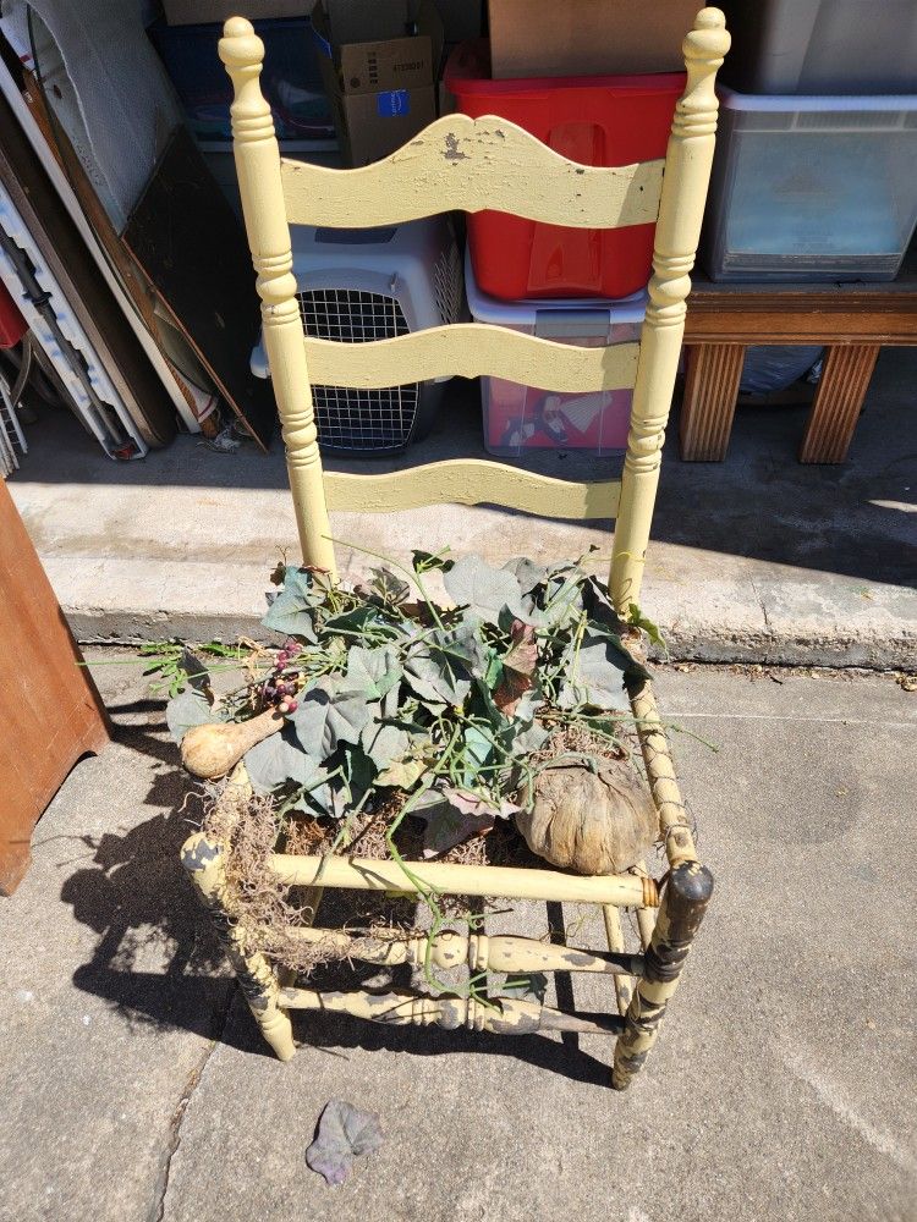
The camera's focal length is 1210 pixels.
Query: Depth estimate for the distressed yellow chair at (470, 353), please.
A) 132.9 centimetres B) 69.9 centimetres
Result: A)
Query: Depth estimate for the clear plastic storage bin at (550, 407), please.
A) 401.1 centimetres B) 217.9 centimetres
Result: B)
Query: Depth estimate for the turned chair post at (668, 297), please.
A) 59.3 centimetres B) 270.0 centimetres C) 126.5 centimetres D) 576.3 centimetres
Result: C)
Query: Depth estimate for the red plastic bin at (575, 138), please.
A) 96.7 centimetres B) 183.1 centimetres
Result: B)
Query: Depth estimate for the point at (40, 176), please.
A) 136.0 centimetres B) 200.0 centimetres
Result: B)
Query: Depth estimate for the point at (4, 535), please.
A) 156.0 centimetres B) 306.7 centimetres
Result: A)
